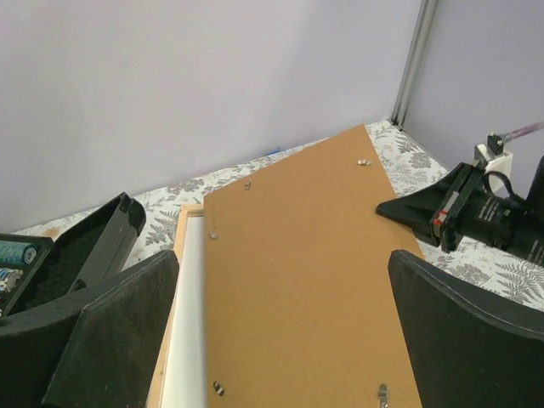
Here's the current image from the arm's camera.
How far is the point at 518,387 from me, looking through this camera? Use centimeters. 6.4 cm.
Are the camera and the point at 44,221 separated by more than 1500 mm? No.
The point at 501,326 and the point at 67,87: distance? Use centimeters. 67.0 cm.
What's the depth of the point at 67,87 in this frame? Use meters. 0.590 m.
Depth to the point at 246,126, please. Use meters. 0.794 m.
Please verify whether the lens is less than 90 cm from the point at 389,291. Yes.
